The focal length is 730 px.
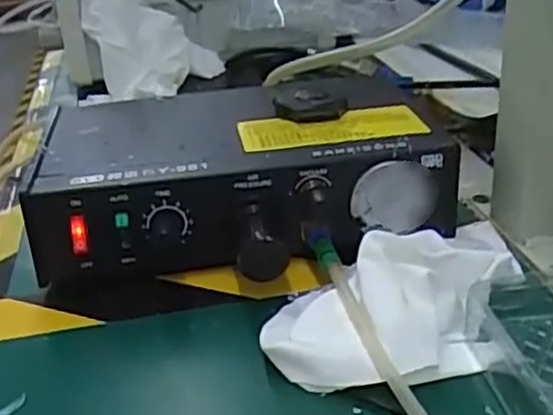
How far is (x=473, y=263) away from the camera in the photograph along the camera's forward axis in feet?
1.20

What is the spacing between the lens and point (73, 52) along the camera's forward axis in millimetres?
729

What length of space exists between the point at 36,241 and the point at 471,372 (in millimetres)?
229

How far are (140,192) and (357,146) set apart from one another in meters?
0.12

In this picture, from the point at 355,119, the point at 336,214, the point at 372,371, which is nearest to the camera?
the point at 372,371

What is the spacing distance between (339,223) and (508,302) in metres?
0.10

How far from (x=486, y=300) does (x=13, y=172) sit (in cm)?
38.6

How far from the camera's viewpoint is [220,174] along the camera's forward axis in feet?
1.29

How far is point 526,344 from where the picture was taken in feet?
1.11

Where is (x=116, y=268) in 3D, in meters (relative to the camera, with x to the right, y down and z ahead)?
(-0.089, 0.034, 0.401)

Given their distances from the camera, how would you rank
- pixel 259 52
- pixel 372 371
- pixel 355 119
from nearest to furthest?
1. pixel 372 371
2. pixel 355 119
3. pixel 259 52

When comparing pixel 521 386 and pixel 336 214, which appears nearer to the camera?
pixel 521 386

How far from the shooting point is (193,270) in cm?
41.2

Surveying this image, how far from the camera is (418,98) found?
1.969 ft

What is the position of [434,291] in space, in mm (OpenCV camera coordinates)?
(75, 40, 353)

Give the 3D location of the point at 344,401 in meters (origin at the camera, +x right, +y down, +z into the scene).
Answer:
(0.029, 0.084, 0.317)

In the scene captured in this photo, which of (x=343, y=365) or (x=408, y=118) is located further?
(x=408, y=118)

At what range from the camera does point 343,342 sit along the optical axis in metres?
0.33

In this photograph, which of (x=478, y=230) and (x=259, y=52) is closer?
(x=478, y=230)

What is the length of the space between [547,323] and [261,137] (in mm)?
179

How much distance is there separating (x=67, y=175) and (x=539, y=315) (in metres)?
0.25

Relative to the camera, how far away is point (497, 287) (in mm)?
361

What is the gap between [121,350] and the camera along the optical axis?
1.185 ft
